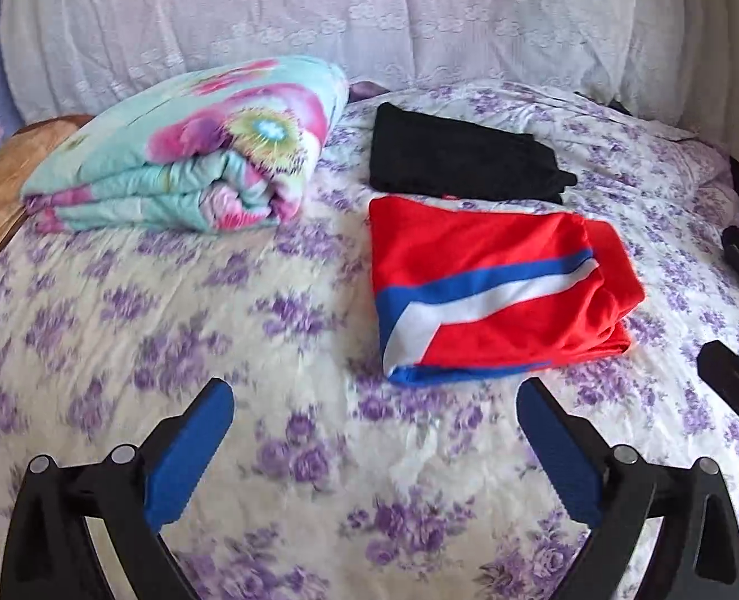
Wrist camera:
Tell me the distance between the camera and the spot at column 462, row 159. Reply in plain English. -> As far as I can tell, the spot at column 462, row 159 is 434 mm from the camera.
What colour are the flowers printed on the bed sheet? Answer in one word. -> Purple
Please tell me the depth of the spot at column 197, row 153 as seen from the camera. Reply in plain English. -> The depth of the spot at column 197, row 153 is 281 mm.
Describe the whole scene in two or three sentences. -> A bed covered with a flowered sheet holds a folded floral quilt on the left, with a folded black garment and a folded red, blue and white cloth to its right. Pale curtains hang behind the bed. Two black gripper fingers with blue pads reach in from the bottom of the view.
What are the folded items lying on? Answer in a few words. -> A bed with a flowered sheet
